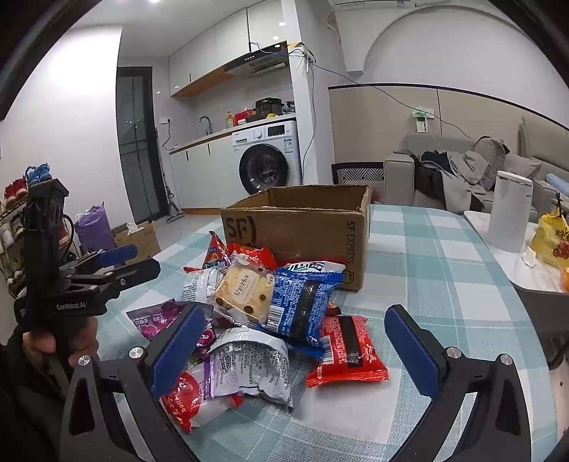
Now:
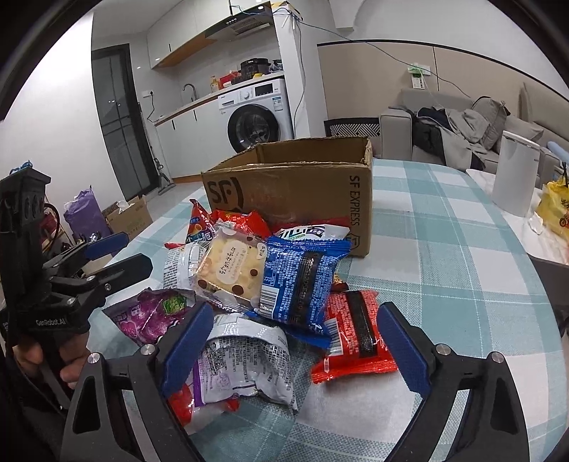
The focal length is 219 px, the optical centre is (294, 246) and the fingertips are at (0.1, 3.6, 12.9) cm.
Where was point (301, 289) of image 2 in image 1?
[302, 308]
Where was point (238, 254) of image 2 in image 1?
[250, 281]
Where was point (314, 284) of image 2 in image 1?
[313, 304]
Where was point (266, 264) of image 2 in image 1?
[275, 289]
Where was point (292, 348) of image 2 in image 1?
[292, 358]
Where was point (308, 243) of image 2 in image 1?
[310, 274]
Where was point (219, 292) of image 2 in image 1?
[233, 309]
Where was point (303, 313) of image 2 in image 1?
[302, 327]
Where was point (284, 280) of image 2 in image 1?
[289, 301]
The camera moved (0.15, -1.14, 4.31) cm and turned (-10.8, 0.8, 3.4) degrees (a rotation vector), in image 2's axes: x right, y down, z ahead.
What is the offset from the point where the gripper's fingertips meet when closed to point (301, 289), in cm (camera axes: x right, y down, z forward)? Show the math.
Same point in image 1: (302, 308)
Lens distortion: small
Without the rotation = (302, 308) rotated by (10.8, -0.8, -3.4) degrees = (301, 265)
Disparity in y = 265 - 289 = -24 px
Pixels from centre = 265 - 246 = 19 px
Depth = (focal length × move down - pixels from centre × move ahead) / disparity = (219 × (-1.14) - 19 × 4.31) / (-24) = (-249.66 - 81.89) / (-24) = -331.55 / (-24) = 13.8 cm
Right of the camera = (x - centre x) × depth / focal length = (301 - 294) × 13.8 / 219 = 0.4 cm
Down from the camera = (y - centre y) × depth / focal length = (289 - 246) × 13.8 / 219 = 2.7 cm
From the fingertips = (right, down, depth) - fingertips = (0.4, 2.7, 13.8) - (0.1, 3.6, 12.9) = (0.3, -0.9, 0.9) cm
Is that point where the fingertips would close? maybe
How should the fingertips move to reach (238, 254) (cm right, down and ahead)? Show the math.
Same point in image 1: (250, 281)
Lens distortion: small
Without the rotation = (250, 281) rotated by (10.8, -0.8, -3.4) degrees = (248, 242)
Disparity in y = 242 - 254 = -12 px
Pixels from centre = 242 - 246 = -4 px
Depth = (focal length × move down - pixels from centre × move ahead) / disparity = (219 × (-1.14) - (-4) × 4.31) / (-12) = (-249.66 - (-17.24)) / (-12) = -232.42 / (-12) = 19.4 cm
Right of the camera ≈ -5.1 cm
Down from the camera ≈ 0.8 cm
From the fingertips = (right, down, depth) - fingertips = (-5.1, 0.8, 19.4) - (0.1, 3.6, 12.9) = (-5.2, -2.8, 6.5) cm
Is that point where the fingertips would close? no
